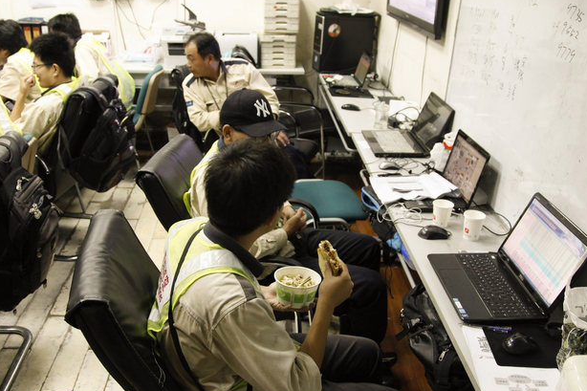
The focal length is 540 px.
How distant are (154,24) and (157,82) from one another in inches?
43.5

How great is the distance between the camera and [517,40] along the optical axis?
7.19 ft

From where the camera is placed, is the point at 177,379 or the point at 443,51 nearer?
the point at 177,379

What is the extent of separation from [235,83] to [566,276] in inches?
96.1

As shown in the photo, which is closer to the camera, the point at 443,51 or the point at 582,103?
the point at 582,103

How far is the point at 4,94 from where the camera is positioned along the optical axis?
3663 mm

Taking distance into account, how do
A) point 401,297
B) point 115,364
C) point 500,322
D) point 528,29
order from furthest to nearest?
point 401,297 → point 528,29 → point 500,322 → point 115,364

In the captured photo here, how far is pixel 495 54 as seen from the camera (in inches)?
94.1

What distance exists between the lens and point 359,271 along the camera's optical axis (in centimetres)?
227

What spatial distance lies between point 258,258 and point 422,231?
2.13 ft

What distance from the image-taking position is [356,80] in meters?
4.42

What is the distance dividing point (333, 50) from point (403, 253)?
94.9 inches

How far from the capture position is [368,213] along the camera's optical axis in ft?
9.77

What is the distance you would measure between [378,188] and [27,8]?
13.3 feet

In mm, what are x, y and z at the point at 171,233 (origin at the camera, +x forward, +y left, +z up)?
(1500, 342, -107)

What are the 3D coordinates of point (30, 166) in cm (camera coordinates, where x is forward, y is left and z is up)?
(306, 152, 17)

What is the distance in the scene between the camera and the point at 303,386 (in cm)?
132

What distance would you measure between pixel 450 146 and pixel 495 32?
0.59 m

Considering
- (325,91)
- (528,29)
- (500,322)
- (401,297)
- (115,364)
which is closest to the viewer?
(115,364)

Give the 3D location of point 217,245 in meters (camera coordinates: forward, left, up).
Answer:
(1.34, 0.19, -0.12)

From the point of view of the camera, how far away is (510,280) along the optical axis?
184cm

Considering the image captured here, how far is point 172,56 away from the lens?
4560 millimetres

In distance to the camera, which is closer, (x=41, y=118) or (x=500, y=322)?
(x=500, y=322)
